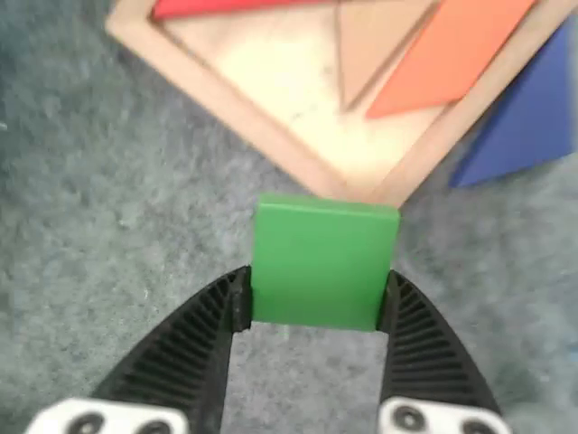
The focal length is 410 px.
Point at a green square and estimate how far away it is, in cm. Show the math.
Position in the image: (323, 262)
Endpoints: (310, 325), (321, 200)
Size in the image = √((321 − 310)² + (325 − 200)²) = 125 px
Physical size ≈ 3.9 cm
Distance = focal length × physical size / size in the image = 410 × 3.9 / 125 = 12.8 cm
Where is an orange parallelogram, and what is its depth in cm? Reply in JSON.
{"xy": [452, 50], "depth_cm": 14.6}
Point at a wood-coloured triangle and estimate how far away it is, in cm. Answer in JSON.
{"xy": [376, 46], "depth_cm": 14.6}
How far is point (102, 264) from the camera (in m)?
0.17
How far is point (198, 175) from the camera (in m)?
0.16
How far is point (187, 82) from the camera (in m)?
0.14
